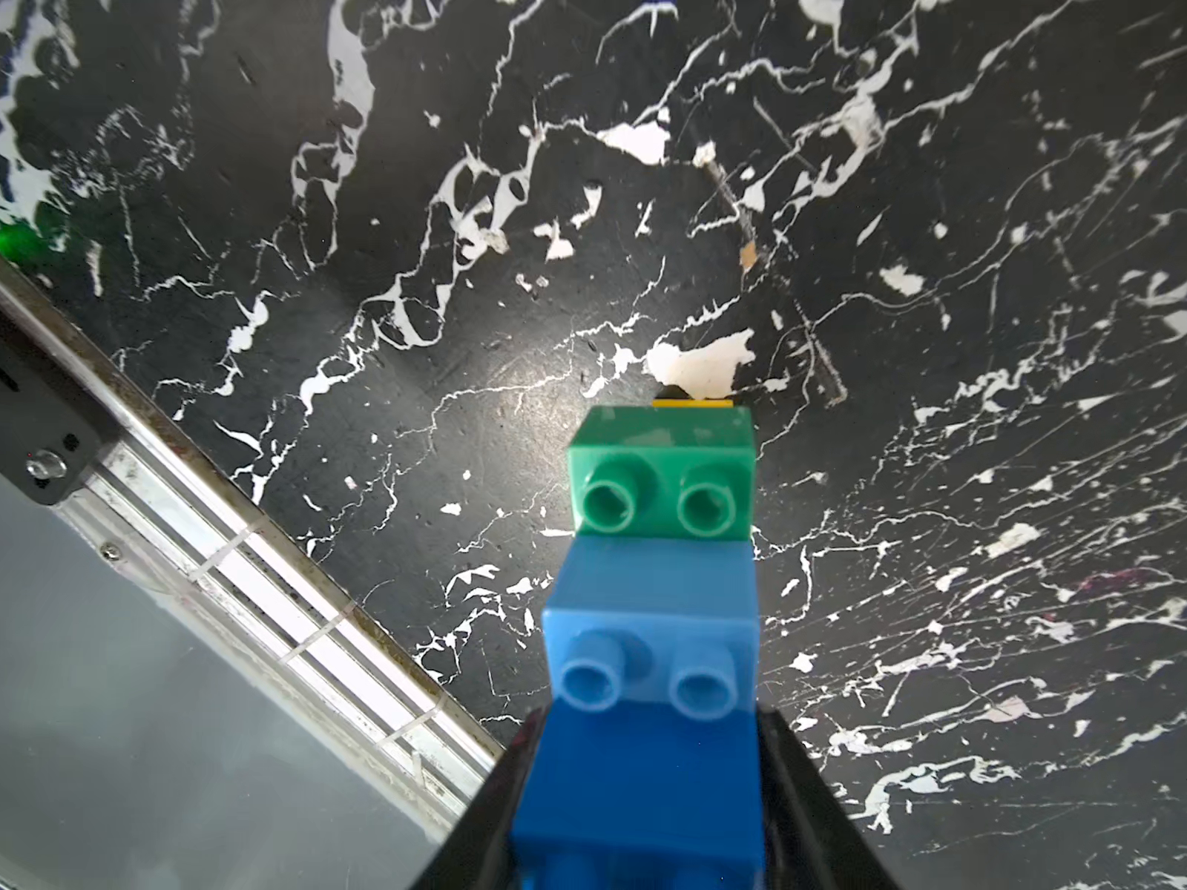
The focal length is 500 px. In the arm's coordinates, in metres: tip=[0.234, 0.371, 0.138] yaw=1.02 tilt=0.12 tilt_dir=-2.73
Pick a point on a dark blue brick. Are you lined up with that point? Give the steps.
Dark blue brick: pixel (642, 777)
Where the gripper would land: (689, 459)
Gap right in the image ≈ 0.000 m
Gap up in the image ≈ 0.017 m, after correcting for the viewing angle (in raw pixels, the point is below the landing spot)
Image right, in the arm's axes = (cos(yaw), sin(yaw)) = (cos(1.02), sin(1.02)) = (0.523, 0.852)
Image up, in the arm's axes = (-sin(yaw), cos(yaw)) = (-0.852, 0.523)
Move = gap right × image right + gap up × image up = 0.000 × (0.523, 0.852) + 0.017 × (-0.852, 0.523) = (-0.014, 0.009) m
New position = tip + move = (0.234, 0.371) + (-0.014, 0.009) = (0.220, 0.380) m
Distance to move = √((-0.014)² + 0.009²) = 0.017 m
Lined up (within 0.02 m)? 0.017 < 0.02, so yes
